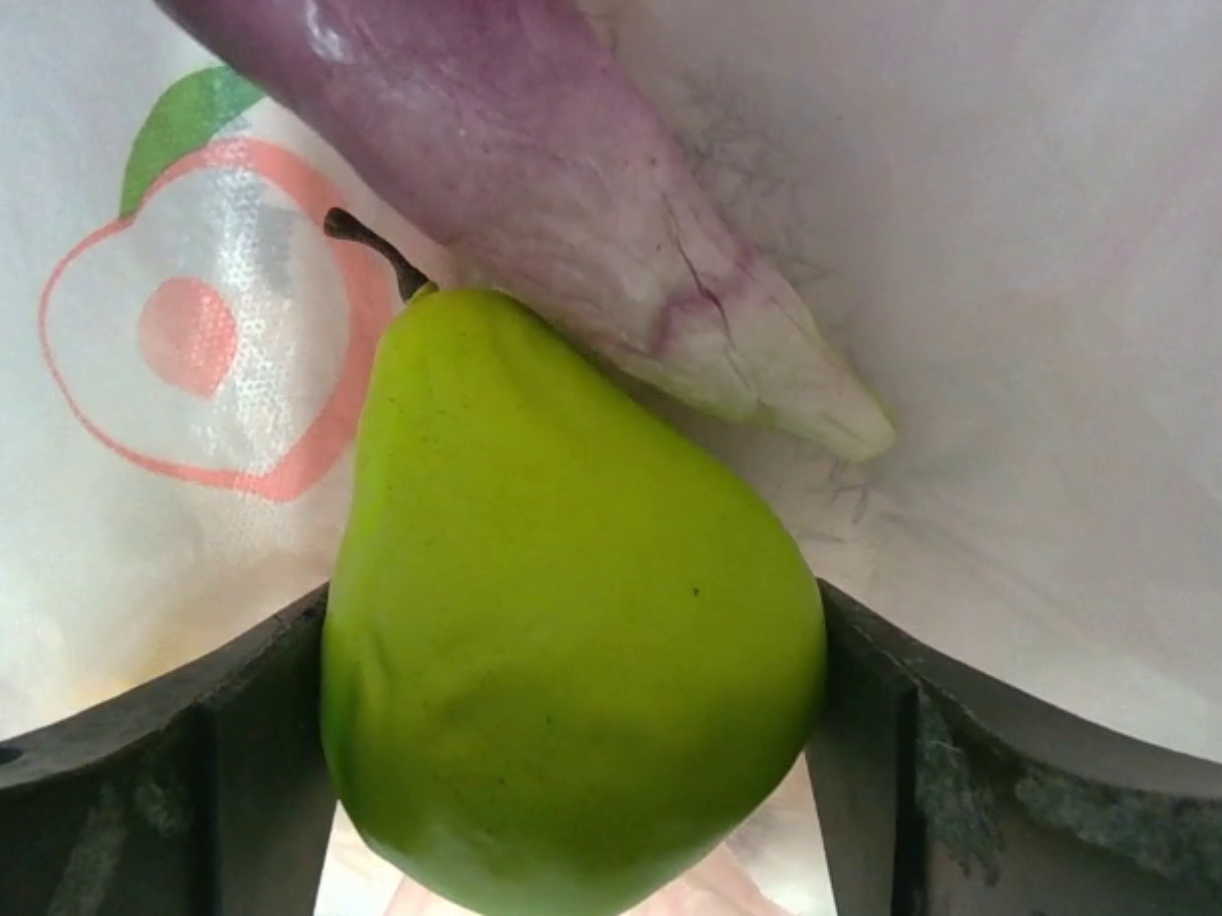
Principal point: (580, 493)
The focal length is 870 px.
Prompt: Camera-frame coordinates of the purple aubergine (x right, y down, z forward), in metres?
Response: (-0.007, -0.041, 0.108)

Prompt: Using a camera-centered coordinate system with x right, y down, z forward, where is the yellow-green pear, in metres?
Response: (-0.001, 0.013, 0.104)

